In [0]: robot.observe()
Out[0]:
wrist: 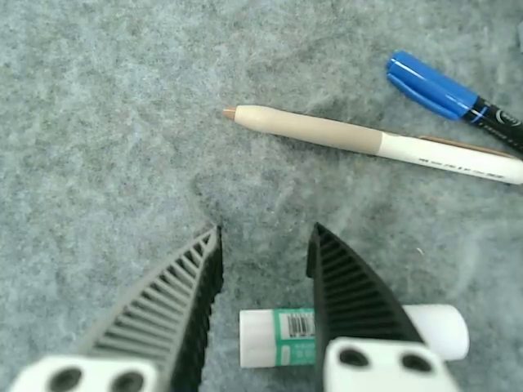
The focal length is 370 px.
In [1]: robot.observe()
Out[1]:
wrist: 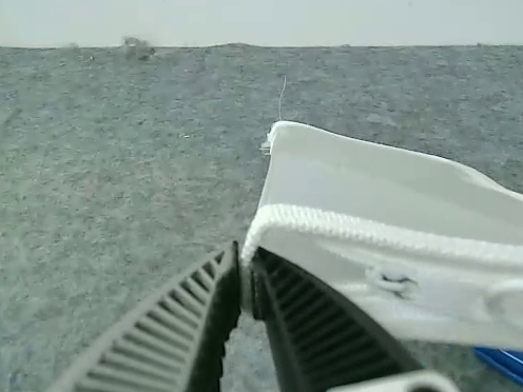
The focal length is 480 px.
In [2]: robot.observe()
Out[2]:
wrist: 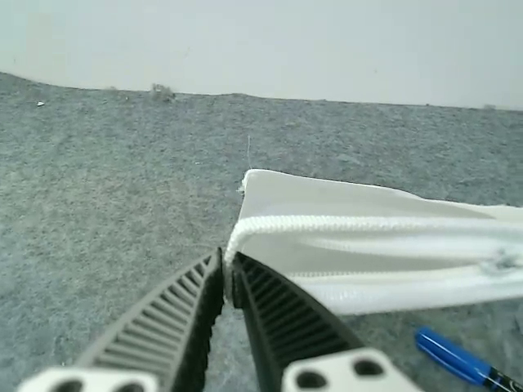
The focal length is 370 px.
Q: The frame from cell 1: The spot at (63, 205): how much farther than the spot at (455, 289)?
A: 22.7 cm.
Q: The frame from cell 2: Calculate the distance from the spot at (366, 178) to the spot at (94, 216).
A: 28.1 cm.
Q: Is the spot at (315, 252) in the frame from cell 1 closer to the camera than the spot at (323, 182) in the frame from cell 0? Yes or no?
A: Yes.
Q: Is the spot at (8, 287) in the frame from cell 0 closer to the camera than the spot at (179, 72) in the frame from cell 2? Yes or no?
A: Yes.
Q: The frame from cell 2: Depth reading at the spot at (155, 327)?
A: 9.1 cm.
